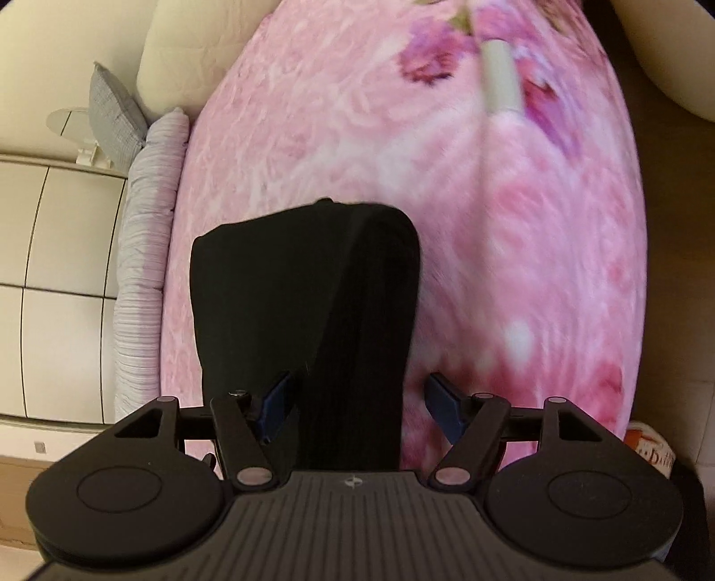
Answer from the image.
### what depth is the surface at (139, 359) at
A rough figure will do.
78 cm

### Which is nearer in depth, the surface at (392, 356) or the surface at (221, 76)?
The surface at (392, 356)

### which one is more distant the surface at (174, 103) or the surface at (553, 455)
The surface at (174, 103)

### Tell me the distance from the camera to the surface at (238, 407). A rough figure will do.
9 cm

